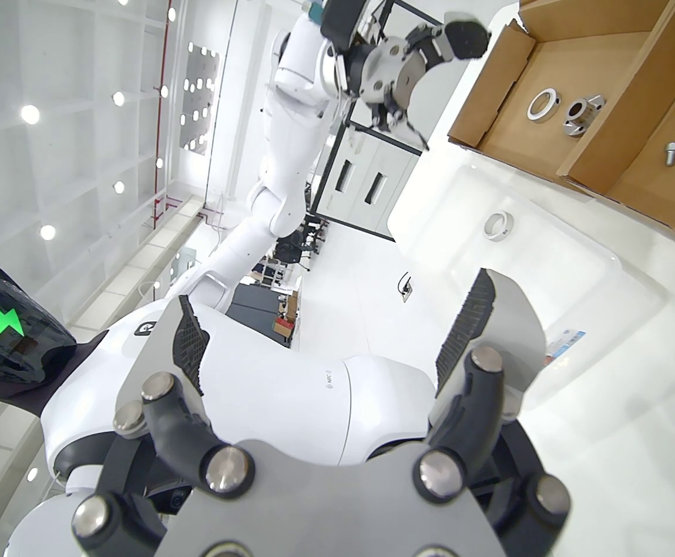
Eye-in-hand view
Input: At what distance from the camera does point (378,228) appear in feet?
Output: 3.9 ft
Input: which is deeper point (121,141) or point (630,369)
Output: Point (121,141)
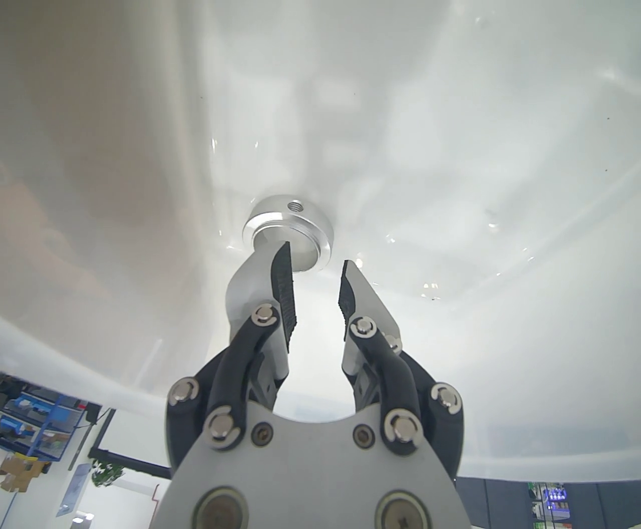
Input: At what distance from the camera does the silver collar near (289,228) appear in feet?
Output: 0.4 ft
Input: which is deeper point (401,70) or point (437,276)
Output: Point (437,276)
